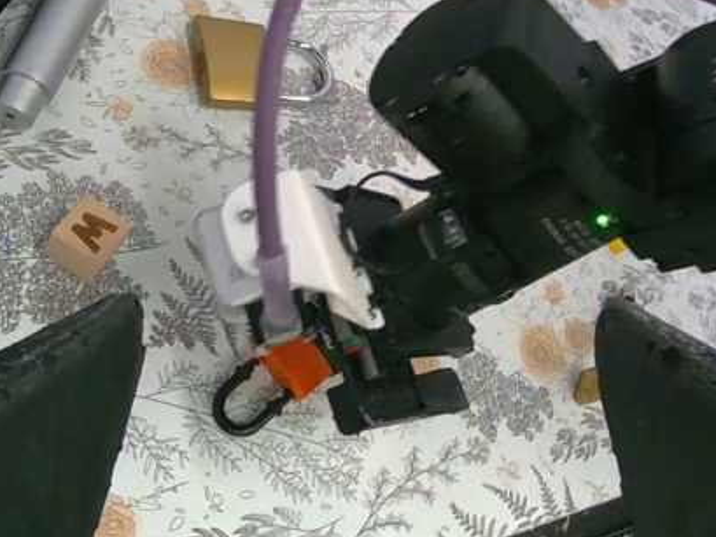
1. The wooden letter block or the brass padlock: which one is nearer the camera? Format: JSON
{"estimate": "wooden letter block"}
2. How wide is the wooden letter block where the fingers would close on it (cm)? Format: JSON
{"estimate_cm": 3.1}
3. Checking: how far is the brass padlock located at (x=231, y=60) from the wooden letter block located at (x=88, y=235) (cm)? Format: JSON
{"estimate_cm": 16.7}
